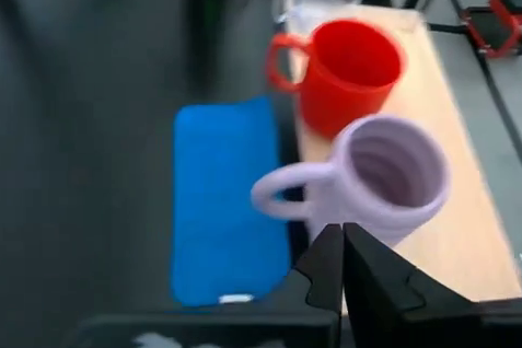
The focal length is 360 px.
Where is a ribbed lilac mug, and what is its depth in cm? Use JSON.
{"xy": [344, 182], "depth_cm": 23.1}
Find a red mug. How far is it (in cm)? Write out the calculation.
Position in the image: (356, 64)
Edge pixels: (300, 95), (377, 30)
Size in the image = sqrt((377 - 300)^2 + (95 - 30)^2) = 101 px
Real size ≈ 9.4 cm
Depth = focal length * real size / size in the image = 360 * 9.4 / 101 = 33.5 cm
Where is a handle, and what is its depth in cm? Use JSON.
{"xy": [296, 174], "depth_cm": 23.8}
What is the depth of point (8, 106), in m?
0.473
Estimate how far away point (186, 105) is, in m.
0.532
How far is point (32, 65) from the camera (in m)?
0.510
